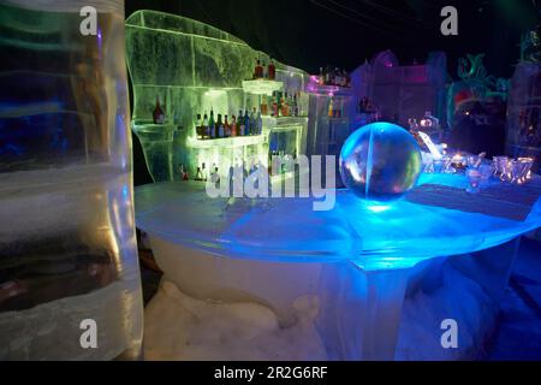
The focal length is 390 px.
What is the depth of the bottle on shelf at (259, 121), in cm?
362.0
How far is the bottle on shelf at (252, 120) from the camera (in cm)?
357.4
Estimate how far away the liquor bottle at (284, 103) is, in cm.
414.8
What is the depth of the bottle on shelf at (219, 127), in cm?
323.0
